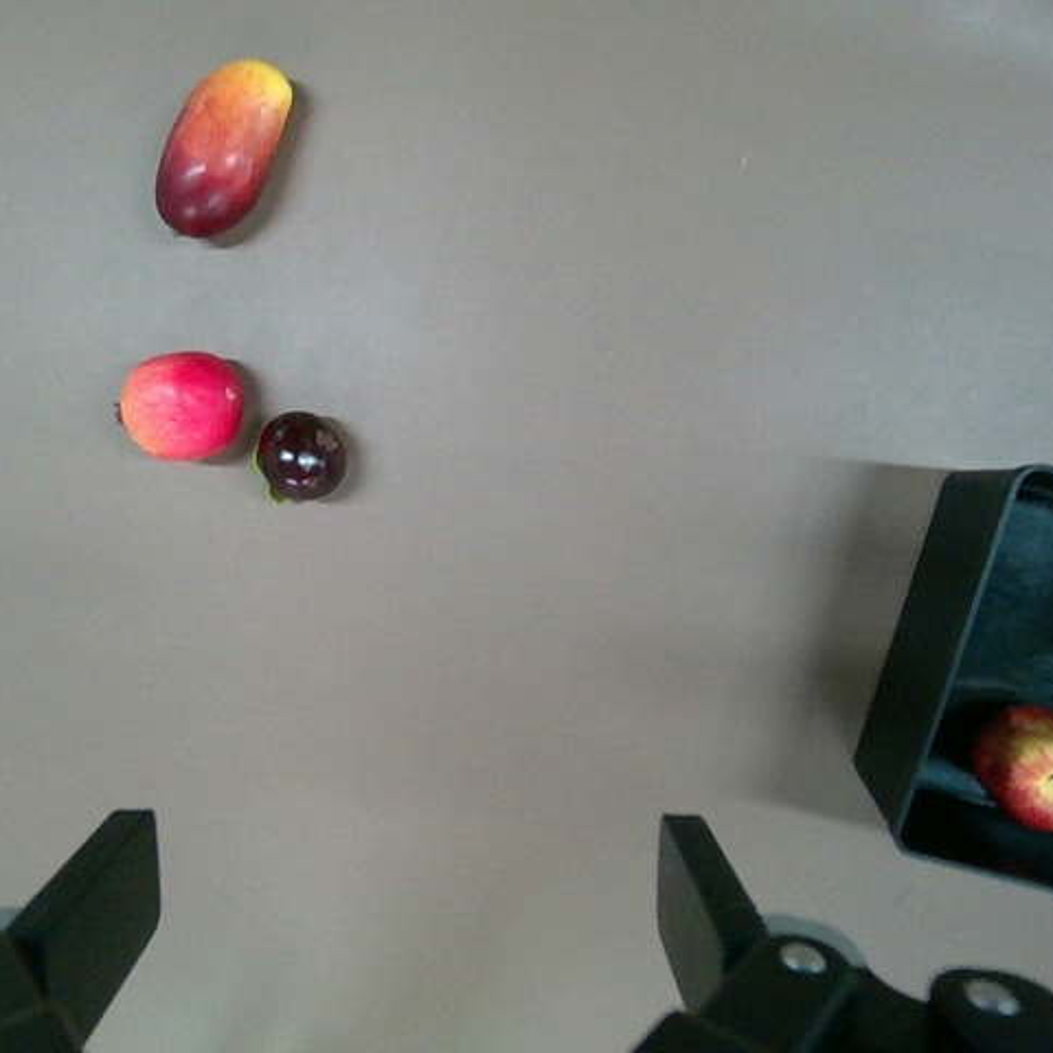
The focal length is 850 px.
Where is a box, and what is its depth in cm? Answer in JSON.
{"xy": [1032, 593], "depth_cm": 57.2}
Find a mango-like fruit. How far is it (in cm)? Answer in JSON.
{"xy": [222, 143], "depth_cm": 53.7}
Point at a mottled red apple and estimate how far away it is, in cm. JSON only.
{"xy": [183, 395], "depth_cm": 54.8}
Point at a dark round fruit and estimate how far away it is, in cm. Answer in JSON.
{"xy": [301, 455], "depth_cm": 56.1}
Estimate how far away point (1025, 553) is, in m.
0.568
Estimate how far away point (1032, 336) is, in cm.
55.1
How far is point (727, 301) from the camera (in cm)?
56.7
